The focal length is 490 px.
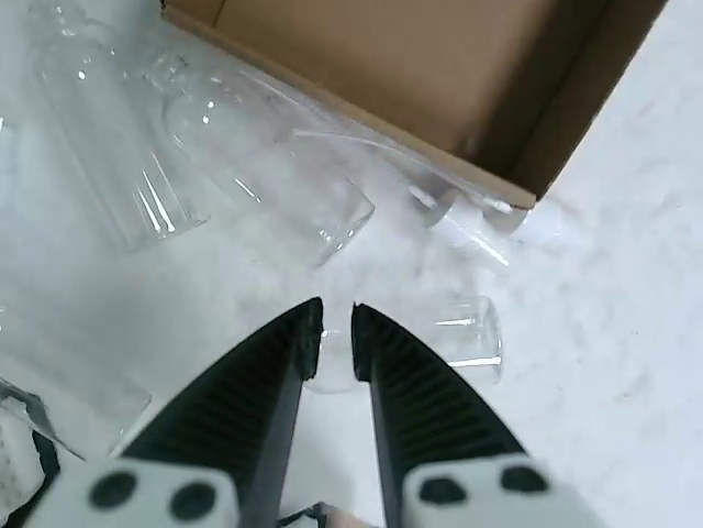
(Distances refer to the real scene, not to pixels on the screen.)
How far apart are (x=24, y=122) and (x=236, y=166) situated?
0.100m

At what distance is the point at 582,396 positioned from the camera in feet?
0.850

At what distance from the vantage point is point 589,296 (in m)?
0.246

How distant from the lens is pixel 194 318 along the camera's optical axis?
0.251 m

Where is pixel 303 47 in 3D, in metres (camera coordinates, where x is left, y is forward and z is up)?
(0.026, 0.225, 0.098)

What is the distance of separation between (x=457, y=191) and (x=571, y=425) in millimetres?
140

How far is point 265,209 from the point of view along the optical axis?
0.238 metres

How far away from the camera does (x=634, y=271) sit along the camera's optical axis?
24.3cm

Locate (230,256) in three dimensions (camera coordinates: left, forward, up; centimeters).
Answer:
(6.4, 24.4, 0.4)

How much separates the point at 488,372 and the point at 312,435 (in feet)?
0.325

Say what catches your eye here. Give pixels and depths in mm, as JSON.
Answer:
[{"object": "short bottle", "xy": [467, 330], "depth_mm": 251}]

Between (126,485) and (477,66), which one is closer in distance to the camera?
(126,485)

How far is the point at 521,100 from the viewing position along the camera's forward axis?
0.229m

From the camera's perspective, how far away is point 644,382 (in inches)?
10.11

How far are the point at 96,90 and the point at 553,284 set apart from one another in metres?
0.234

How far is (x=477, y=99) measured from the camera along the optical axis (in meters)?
0.229

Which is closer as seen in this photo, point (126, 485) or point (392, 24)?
point (126, 485)
